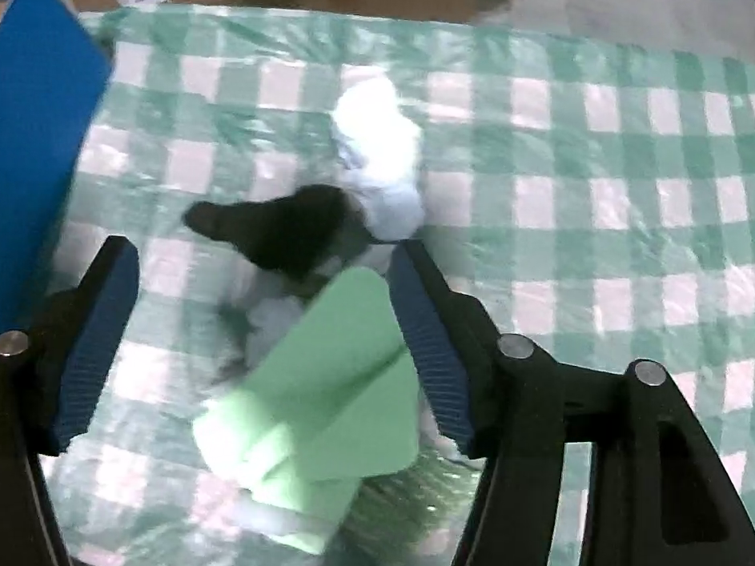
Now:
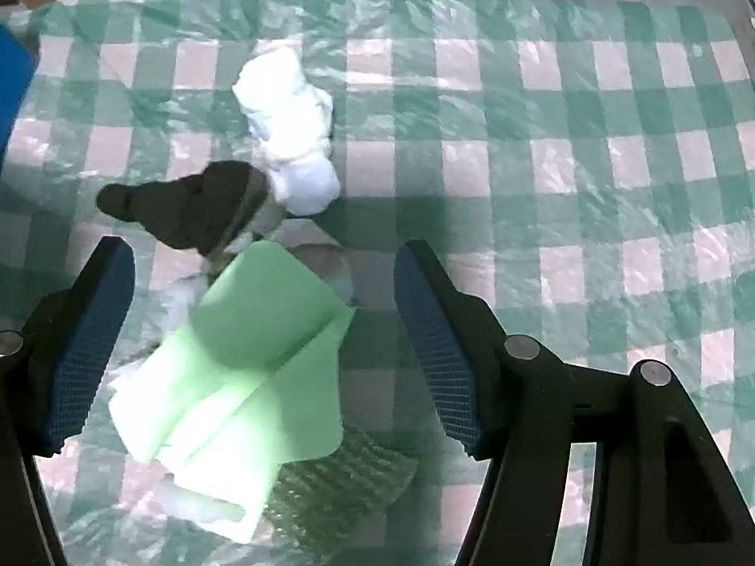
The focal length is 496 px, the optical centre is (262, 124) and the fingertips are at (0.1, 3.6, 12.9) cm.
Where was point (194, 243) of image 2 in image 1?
[282, 264]
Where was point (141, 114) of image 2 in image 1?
[224, 130]
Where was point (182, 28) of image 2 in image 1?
[267, 46]
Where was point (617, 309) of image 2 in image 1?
[657, 337]
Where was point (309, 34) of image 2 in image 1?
[394, 63]
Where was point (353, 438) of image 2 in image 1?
[425, 453]
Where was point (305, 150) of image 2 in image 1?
[395, 180]
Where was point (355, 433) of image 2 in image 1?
[428, 449]
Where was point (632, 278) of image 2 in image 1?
[671, 310]
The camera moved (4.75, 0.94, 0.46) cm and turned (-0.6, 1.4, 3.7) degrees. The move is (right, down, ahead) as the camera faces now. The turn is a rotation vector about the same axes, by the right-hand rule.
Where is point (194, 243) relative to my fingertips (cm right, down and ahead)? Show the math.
Same point in image 1: (282, 264)
Lens distortion: small
Corrected for the turn = (282, 264) rotated by (0.6, -1.4, -3.7) degrees = (279, 257)
Parallax in x = 279 - 194 = 85 px
Pixels from centre = 279 - 262 = 17 px
Depth = (focal length * move right - pixels from centre * move ahead) / parallax = (496 * 4.75 - 17 * 0.46) / 85 = (2356 - 7.82) / 85 = 2348.18 / 85 = 27.6 cm
Right of the camera ≈ -3.9 cm
Down from the camera ≈ 6.9 cm
Offset = (right, down, depth) - fingertips = (-3.9, 6.9, 27.6) - (0.1, 3.6, 12.9) = (-4.0, 3.3, 14.7) cm
Between the fingers? no
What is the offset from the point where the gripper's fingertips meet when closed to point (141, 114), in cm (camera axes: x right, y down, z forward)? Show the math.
Same point in image 1: (224, 130)
Lens distortion: small
Corrected for the turn = (224, 130) rotated by (0.6, -1.4, -3.7) degrees = (212, 128)
Parallax in x = 212 - 141 = 71 px
Pixels from centre = 212 - 262 = -50 px
Depth = (focal length * move right - pixels from centre * move ahead) / parallax = (496 * 4.75 - (-50) * 0.46) / 71 = (2356 - (-23)) / 71 = 2379 / 71 = 33.5 cm
Right of the camera = (x - centre x) * depth / focal length = (141 - 262) * 33.5 / 496 = -8.2 cm
Down from the camera = (y - centre y) * depth / focal length = (114 - 124) * 33.5 / 496 = -0.7 cm
Offset = (right, down, depth) - fingertips = (-8.2, -0.7, 33.5) - (0.1, 3.6, 12.9) = (-8.3, -4.3, 20.6) cm
Between the fingers? no
